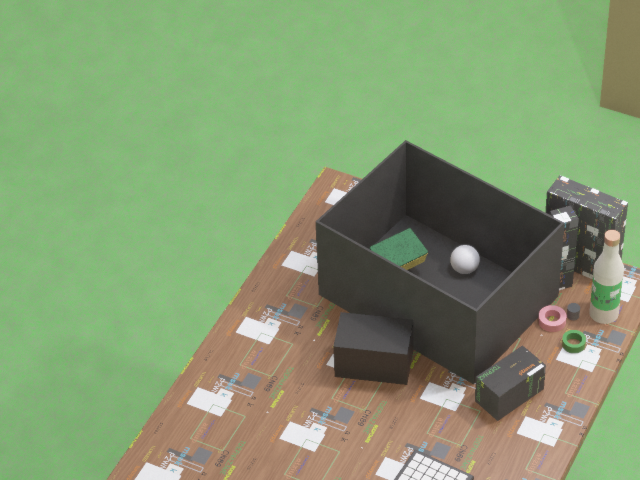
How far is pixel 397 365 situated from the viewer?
3.927 metres

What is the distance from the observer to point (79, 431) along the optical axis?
5037 millimetres

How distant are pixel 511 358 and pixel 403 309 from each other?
0.783 feet

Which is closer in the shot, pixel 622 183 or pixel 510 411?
pixel 510 411

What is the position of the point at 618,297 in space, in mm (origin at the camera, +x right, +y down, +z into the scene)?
(607, 117, 4020)

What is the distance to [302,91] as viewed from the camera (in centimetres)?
590.5

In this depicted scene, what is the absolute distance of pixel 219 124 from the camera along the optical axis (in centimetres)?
581.6

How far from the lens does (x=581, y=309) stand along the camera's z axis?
4.092m

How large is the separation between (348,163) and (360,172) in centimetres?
5.1

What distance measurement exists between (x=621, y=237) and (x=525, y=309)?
10.37 inches

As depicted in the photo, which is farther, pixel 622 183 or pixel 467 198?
pixel 622 183

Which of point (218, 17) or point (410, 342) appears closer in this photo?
point (410, 342)

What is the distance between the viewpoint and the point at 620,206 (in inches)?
158.04

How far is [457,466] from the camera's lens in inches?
150.48

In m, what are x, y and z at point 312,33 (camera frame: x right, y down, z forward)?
(-0.023, -0.636, 6.088)

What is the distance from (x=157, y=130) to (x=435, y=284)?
1.854 metres

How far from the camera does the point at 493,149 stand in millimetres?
5708
